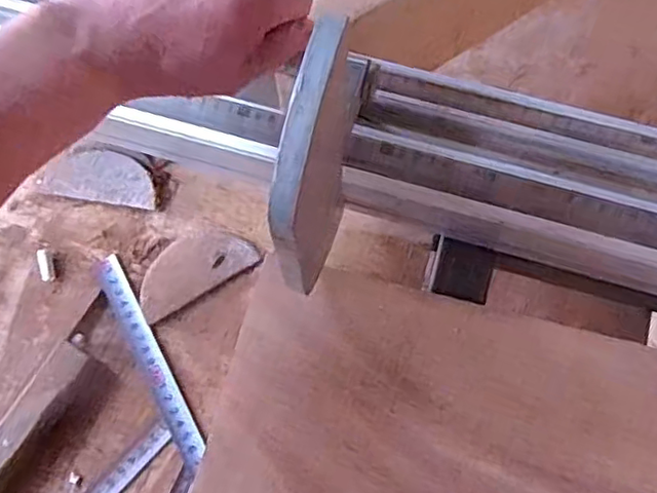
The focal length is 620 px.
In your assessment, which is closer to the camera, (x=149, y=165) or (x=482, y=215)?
(x=482, y=215)

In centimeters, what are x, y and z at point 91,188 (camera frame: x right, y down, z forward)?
(-19.2, -4.7, 50.3)

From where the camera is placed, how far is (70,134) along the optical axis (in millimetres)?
305

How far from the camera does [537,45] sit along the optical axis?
1.395 meters

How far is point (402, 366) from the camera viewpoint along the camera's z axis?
16.19 inches

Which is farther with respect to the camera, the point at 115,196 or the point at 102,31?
the point at 115,196

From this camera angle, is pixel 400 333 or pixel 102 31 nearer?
pixel 102 31

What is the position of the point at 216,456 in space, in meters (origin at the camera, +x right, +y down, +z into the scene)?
(-0.073, 0.136, 0.402)

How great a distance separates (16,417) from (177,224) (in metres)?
0.177

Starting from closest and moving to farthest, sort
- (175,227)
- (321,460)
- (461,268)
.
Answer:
(321,460), (461,268), (175,227)

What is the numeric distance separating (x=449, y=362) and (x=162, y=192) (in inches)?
10.22

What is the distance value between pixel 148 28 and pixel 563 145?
26.7cm

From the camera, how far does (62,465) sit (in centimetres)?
43.5

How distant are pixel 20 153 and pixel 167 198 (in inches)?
8.22

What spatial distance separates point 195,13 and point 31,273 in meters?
0.277

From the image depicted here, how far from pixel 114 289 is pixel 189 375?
3.50 inches

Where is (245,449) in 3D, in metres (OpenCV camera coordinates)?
(-0.054, 0.132, 0.404)

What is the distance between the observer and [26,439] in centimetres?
42.3

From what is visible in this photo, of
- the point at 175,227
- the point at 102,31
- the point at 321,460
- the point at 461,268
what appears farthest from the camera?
the point at 175,227

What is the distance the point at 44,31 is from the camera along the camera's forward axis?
283mm

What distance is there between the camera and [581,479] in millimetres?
388

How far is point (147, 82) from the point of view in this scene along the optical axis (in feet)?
1.019

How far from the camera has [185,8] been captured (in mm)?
301
